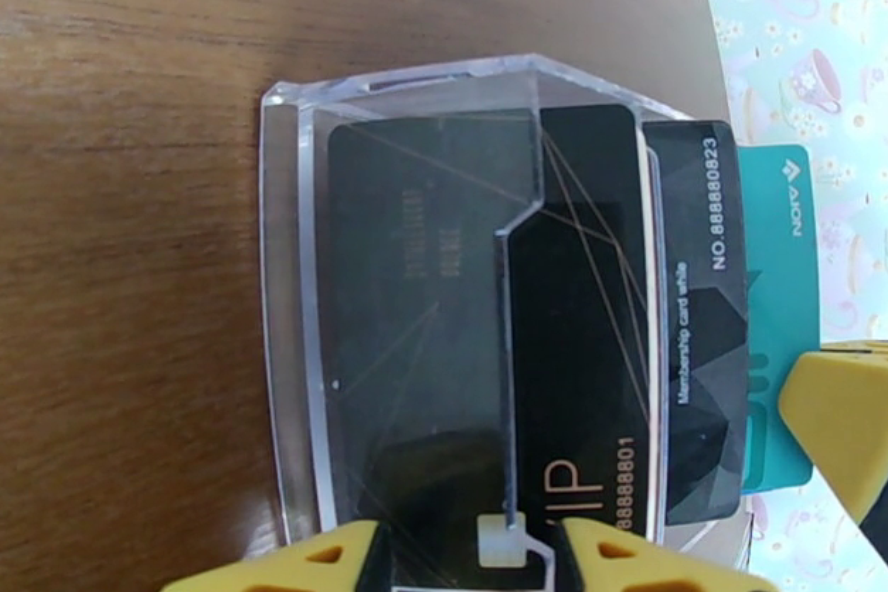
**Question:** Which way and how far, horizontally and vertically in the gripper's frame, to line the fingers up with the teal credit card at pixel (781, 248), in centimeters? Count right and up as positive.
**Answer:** (7.4, 2.1)

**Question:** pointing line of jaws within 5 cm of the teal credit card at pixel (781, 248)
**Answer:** no

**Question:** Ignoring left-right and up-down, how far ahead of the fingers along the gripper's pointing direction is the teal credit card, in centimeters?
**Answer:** 6.0

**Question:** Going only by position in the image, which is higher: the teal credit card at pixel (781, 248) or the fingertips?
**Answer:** the teal credit card at pixel (781, 248)

